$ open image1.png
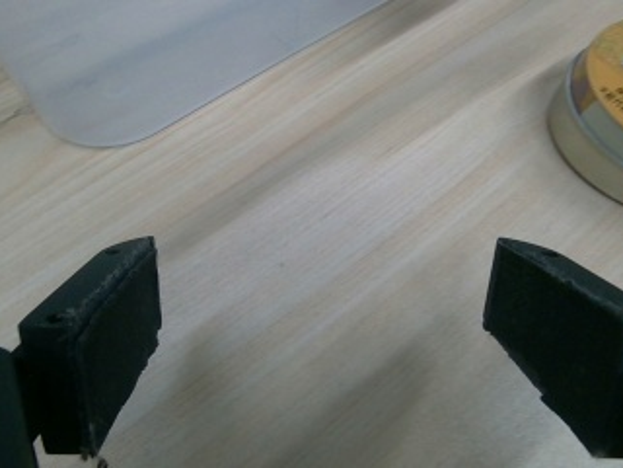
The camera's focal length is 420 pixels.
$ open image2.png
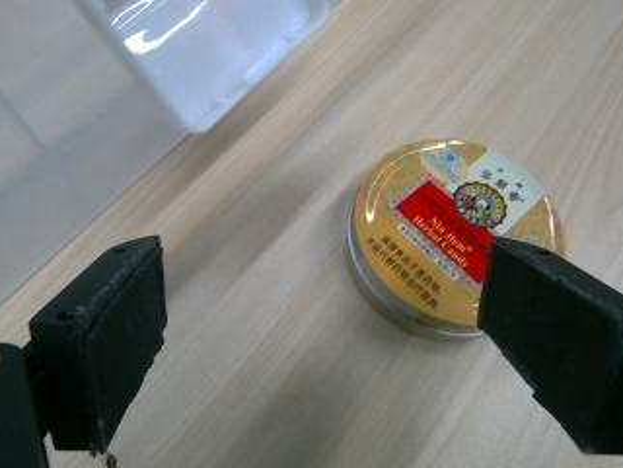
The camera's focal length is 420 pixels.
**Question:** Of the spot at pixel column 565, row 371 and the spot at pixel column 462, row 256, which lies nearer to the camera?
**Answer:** That would be the spot at pixel column 565, row 371.

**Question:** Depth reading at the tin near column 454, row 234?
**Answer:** Looks like 5.6 inches.

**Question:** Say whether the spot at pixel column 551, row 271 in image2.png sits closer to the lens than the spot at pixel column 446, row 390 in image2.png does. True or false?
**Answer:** true

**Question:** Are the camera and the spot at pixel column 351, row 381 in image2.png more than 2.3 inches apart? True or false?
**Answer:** true

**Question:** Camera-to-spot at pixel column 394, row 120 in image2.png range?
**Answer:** The spot at pixel column 394, row 120 in image2.png sits about 7.6 inches away.

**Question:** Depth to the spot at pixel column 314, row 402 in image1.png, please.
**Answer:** 4.4 inches.

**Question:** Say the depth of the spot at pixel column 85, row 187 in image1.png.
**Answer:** It's roughly 5.4 inches from the lens.

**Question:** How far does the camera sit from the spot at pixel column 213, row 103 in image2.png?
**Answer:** Depth: 4.9 inches.

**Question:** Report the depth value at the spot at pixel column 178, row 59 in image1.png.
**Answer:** It's roughly 6.5 inches from the lens.

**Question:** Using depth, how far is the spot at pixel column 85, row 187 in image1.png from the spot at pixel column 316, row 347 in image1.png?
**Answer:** It comes to 3.6 inches.

